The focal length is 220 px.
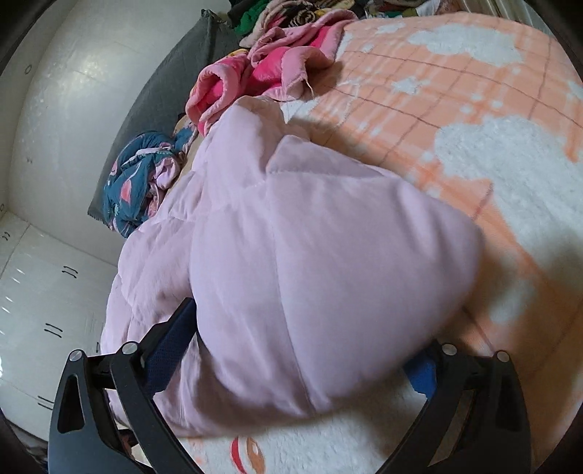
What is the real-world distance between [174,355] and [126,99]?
2.202 m

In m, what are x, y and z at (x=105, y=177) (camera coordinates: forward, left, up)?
(1.483, 1.718, 0.581)

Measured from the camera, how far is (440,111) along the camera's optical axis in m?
0.117

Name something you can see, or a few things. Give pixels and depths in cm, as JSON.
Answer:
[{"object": "bright pink fleece garment", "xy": [273, 61], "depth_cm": 27.7}]

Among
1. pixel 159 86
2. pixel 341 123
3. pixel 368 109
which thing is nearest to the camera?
pixel 368 109

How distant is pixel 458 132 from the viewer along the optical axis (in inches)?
4.06

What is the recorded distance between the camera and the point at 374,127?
0.161 metres

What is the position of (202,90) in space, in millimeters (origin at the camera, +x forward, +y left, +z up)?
(442, 222, 375)

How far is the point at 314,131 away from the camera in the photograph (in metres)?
0.225

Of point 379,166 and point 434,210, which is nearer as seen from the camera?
point 434,210

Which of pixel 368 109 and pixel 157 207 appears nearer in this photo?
pixel 368 109

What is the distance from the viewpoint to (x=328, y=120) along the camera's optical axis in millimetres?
214

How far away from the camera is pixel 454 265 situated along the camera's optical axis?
0.057m

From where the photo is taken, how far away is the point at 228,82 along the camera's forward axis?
14.47 inches

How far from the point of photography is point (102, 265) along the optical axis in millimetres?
2084

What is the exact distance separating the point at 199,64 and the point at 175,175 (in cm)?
109.5

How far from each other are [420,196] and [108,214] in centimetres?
183.0

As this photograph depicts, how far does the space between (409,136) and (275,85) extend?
35.5 centimetres
